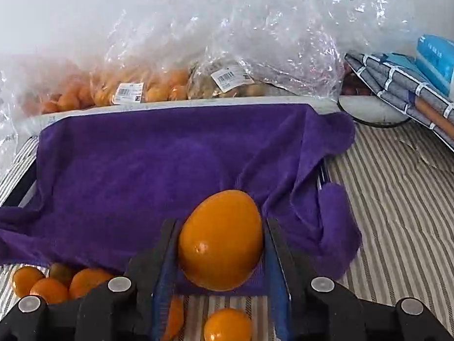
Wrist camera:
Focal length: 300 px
Tap the blue tissue pack on its right side, camera view. Does the blue tissue pack end up farther or closer, relative to the orange at [219, 246]?
closer
For someone looking through this camera's viewfinder, is the blue tissue pack on their right or left?
right
